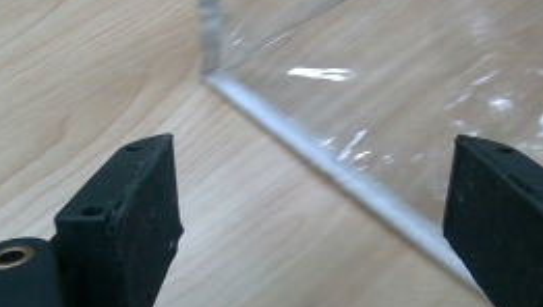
the point at (210, 77) vs the point at (345, 177) farther = point at (210, 77)
the point at (69, 3) camera depth (millimetres) = 307
the point at (210, 227) distance from viewpoint (millimetres) = 205
the point at (189, 175) depth (from camera) (millimetres) = 222
sensor-to-point at (65, 13) distance (millimetres) = 301
